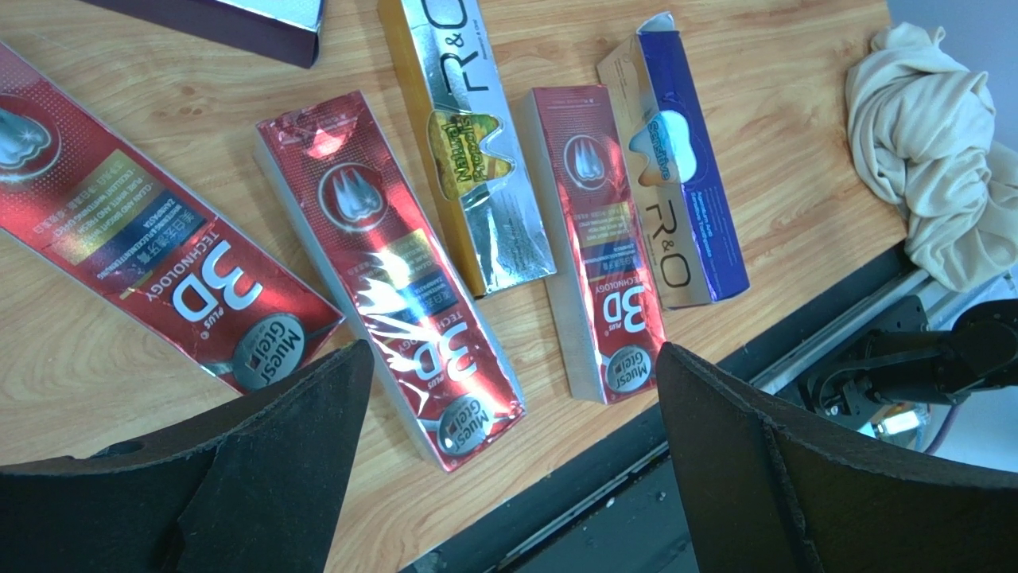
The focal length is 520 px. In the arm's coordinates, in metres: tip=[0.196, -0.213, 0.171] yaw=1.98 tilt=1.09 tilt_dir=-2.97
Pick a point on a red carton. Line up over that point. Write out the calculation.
Red carton: at (97, 209)
Going straight down, the gripper lands at: (409, 365)
Offset right in the image: about -0.134 m
Offset up in the image: about 0.060 m
Image right, in the arm's axes = (cos(yaw), sin(yaw)) = (cos(1.98), sin(1.98)) = (-0.398, 0.917)
Image up, in the arm's axes = (-sin(yaw), cos(yaw)) = (-0.917, -0.398)
Move = offset right * image right + offset up * image up = -0.134 * (-0.398, 0.917) + 0.060 * (-0.917, -0.398) = (-0.002, -0.147) m
New position = tip + move = (0.196, -0.213) + (-0.002, -0.147) = (0.194, -0.360) m
Length of the move = sqrt((-0.002)^2 + (-0.147)^2) = 0.147 m
Already lined up (within 0.02 m)? 0.147 >= 0.02, so no
